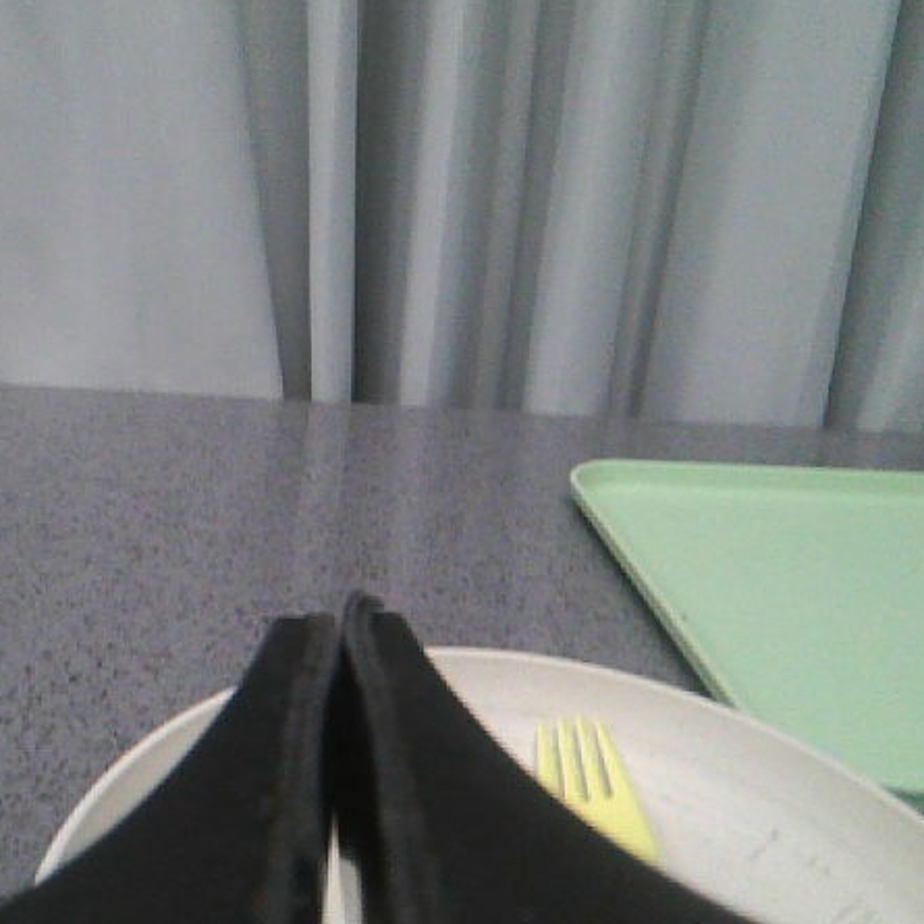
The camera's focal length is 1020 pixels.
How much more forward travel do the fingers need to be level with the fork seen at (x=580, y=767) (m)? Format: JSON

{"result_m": 0.129}

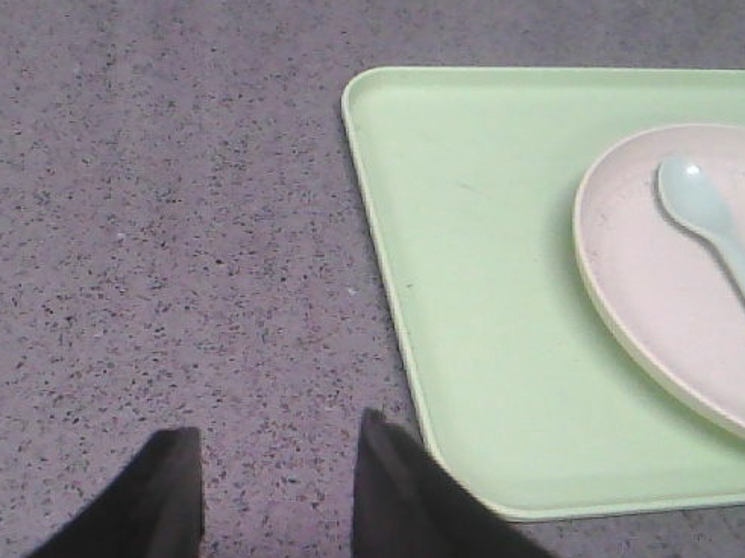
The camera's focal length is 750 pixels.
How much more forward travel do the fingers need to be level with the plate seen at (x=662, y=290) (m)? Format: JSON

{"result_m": 0.240}

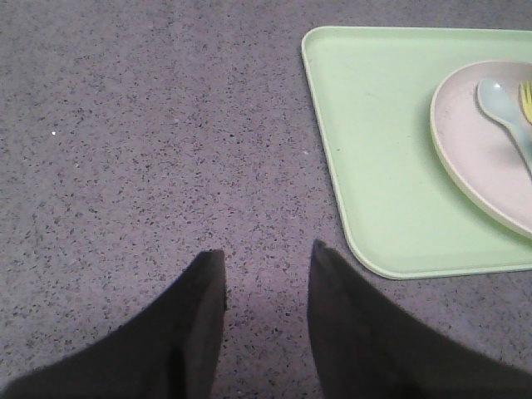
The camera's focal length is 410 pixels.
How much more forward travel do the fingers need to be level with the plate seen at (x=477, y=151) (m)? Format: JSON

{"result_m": 0.243}

